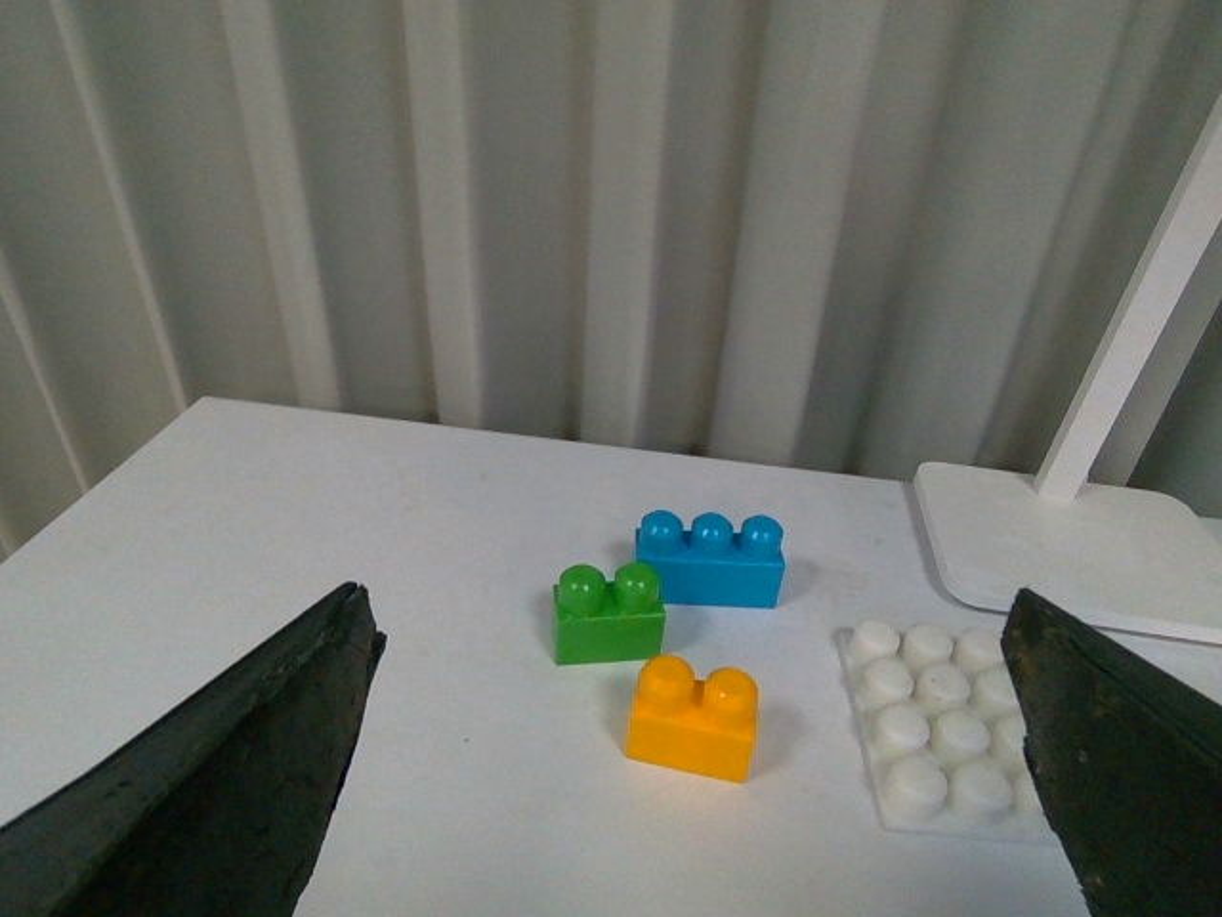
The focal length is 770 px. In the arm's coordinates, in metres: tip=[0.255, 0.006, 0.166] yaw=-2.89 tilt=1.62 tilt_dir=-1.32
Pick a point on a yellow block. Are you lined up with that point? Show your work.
Yellow block: pixel (692, 719)
Spot straight below the gripper: below the picture
Error right in the picture ~ 0.039 m
Error up in the picture ~ 0.202 m
Picture right, in the arm's axes = (cos(yaw), sin(yaw)) = (cos(-2.89), sin(-2.89)) = (-0.969, -0.249)
Picture up, in the arm's axes = (-sin(yaw), cos(yaw)) = (0.249, -0.969)
Move = error right * picture right + error up * picture up = 0.039 * (-0.969, -0.249) + 0.202 * (0.249, -0.969) = (0.013, -0.205) m
Target = tip + move = (0.255, 0.006) + (0.013, -0.205) = (0.268, -0.199) m
Length of the move = sqrt(0.013**2 + (-0.205)**2) = 0.205 m
Lined up (within 0.02 m)? 0.205 >= 0.02, so no
